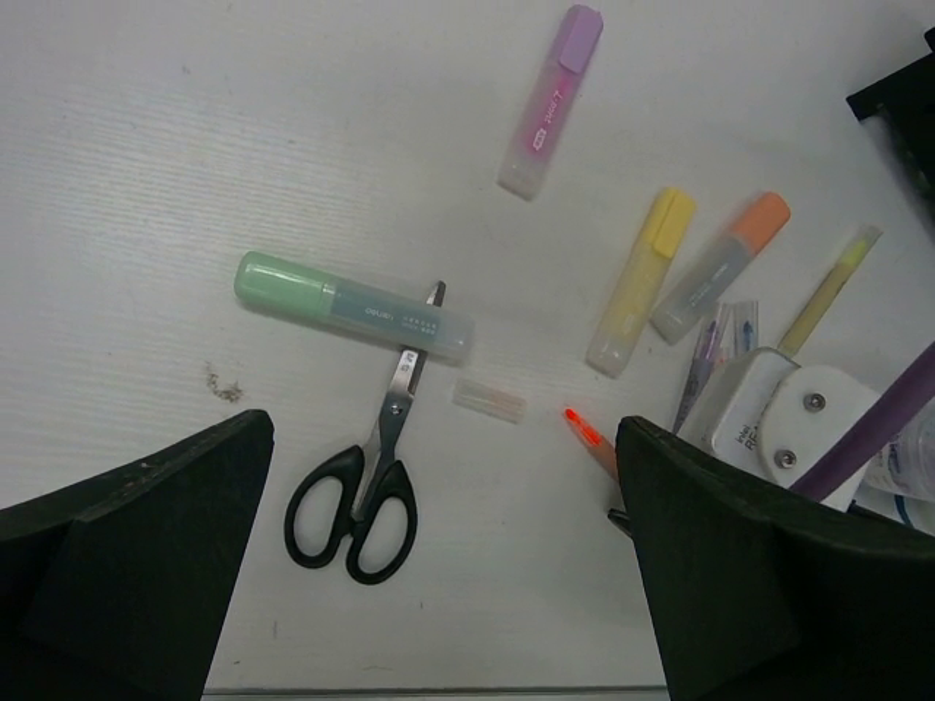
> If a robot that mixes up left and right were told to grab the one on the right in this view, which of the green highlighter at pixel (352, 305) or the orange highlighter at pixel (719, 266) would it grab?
The green highlighter.
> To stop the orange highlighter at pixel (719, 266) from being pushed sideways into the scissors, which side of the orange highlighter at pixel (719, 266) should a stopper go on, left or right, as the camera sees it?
Left.
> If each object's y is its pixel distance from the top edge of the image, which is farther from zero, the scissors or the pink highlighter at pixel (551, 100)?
The scissors.
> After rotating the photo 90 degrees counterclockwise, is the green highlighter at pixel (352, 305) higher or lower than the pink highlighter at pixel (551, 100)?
Lower.
